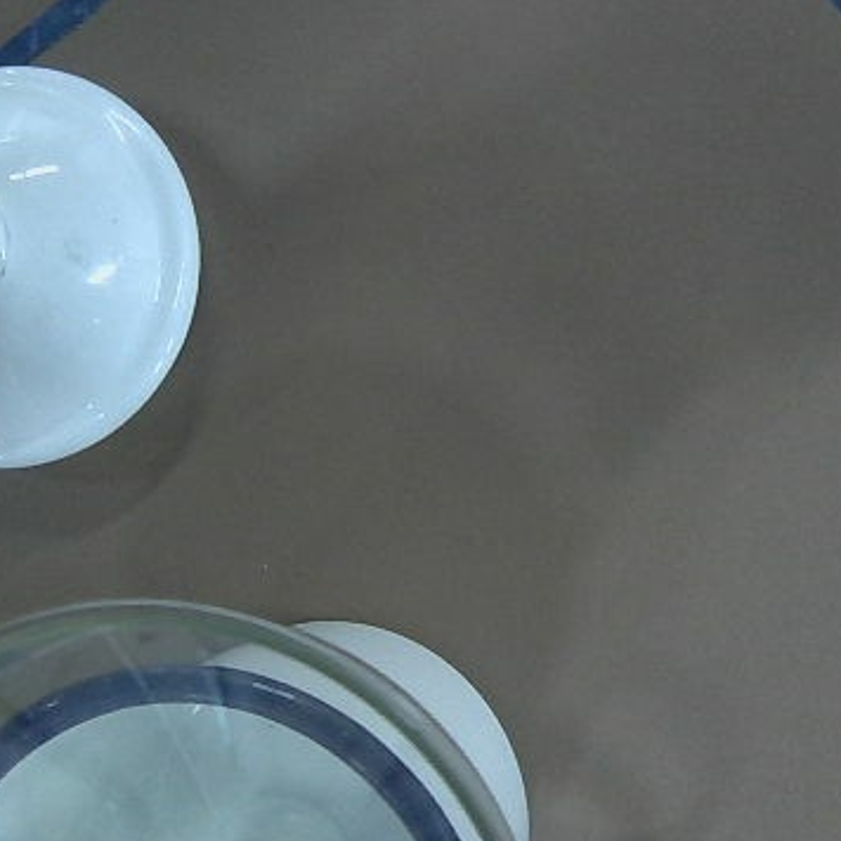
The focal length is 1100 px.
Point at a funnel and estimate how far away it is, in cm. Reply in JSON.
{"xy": [142, 785], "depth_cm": 19.3}
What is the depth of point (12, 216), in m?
0.274
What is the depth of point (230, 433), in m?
0.288
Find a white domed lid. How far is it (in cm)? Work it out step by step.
Pixel: (12, 265)
Endpoints: (10, 67), (10, 466)
Apparent span = 466 - 67 = 399 px
Real span ≈ 10.4 cm
Depth = focal length × real span / apparent span = 1100 × 10.4 / 399 = 28.7 cm
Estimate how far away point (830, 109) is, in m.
0.268
